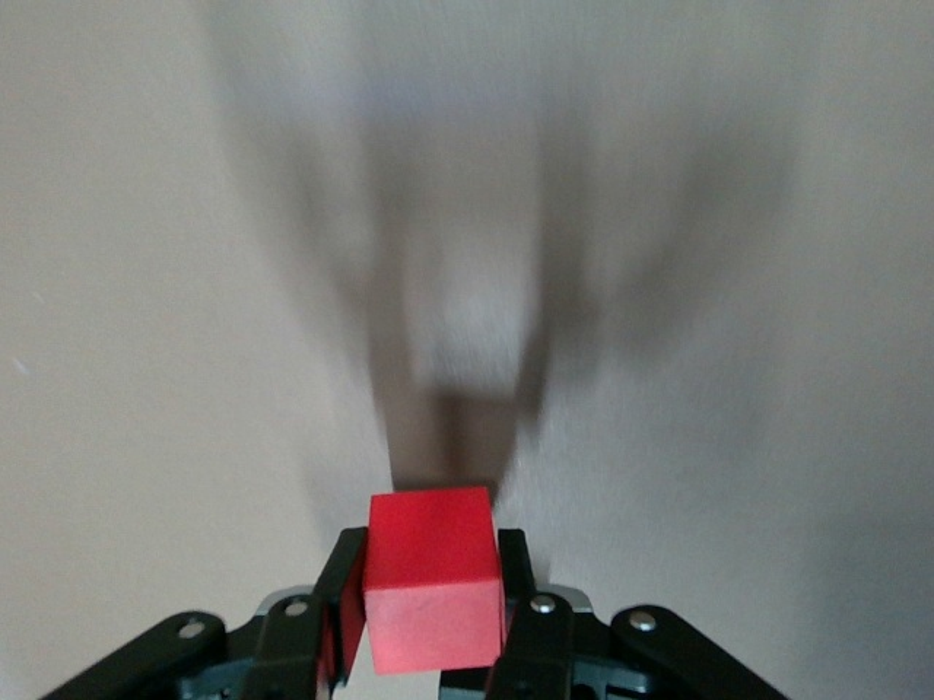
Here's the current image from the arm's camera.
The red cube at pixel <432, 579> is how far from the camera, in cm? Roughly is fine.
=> 14 cm
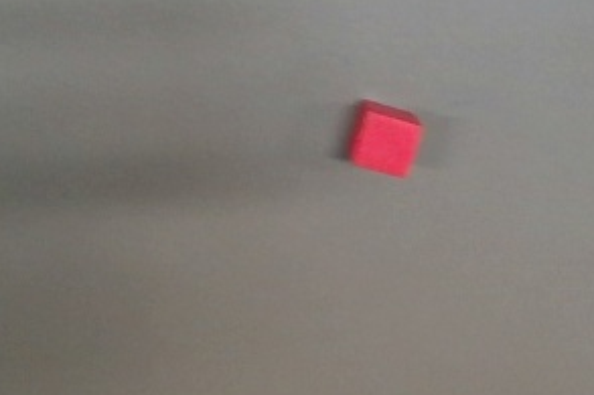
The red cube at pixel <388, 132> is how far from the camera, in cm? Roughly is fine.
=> 47 cm
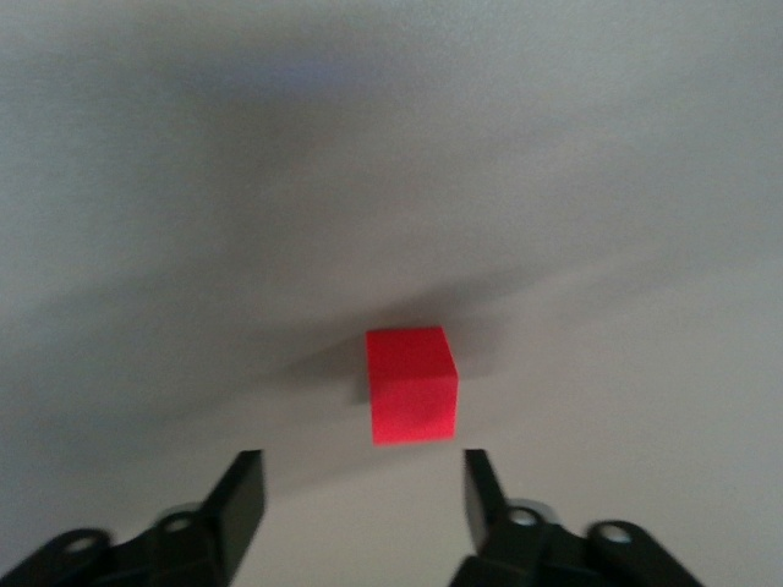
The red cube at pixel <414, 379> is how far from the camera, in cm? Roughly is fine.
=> 18 cm
